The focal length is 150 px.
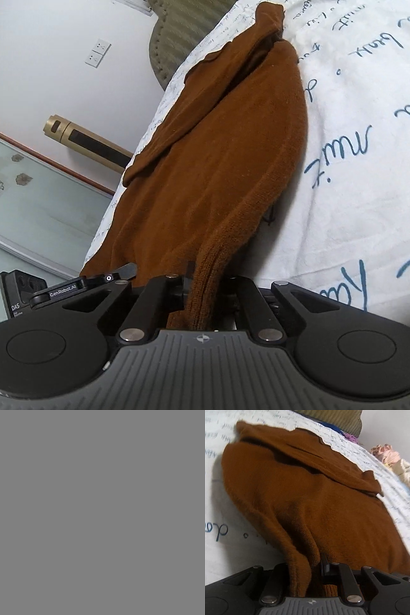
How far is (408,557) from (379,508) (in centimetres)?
14.7

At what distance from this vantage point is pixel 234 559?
0.11 metres

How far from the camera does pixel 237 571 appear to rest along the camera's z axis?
104 millimetres

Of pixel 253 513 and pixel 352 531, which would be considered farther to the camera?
pixel 352 531

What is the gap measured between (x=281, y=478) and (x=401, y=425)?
2577mm

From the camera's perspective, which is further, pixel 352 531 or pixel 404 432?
pixel 404 432

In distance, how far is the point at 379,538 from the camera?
232 millimetres

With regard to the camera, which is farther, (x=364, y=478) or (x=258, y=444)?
(x=364, y=478)

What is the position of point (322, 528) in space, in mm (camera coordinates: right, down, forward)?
(19, 20, 178)

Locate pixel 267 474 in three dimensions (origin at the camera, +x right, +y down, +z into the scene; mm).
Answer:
(-57, -54, 196)

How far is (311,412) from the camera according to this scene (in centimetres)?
130.9

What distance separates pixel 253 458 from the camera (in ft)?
0.67

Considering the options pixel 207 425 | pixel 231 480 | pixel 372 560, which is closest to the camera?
pixel 231 480

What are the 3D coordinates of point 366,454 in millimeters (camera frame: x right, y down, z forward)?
(369, -379, 817)

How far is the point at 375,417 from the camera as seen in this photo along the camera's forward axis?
1.93m

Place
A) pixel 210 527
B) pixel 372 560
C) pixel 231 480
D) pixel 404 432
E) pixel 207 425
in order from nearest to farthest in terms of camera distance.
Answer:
pixel 210 527 → pixel 231 480 → pixel 372 560 → pixel 207 425 → pixel 404 432

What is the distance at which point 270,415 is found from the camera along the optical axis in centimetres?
45.8

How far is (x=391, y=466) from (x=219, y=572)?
4.516 feet

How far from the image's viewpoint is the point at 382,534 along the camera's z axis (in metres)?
0.24

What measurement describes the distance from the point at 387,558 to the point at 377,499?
21.4cm

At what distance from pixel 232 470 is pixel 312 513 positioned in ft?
0.39

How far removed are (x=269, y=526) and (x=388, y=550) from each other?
8.36 inches

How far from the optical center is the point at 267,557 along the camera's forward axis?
12.6 cm
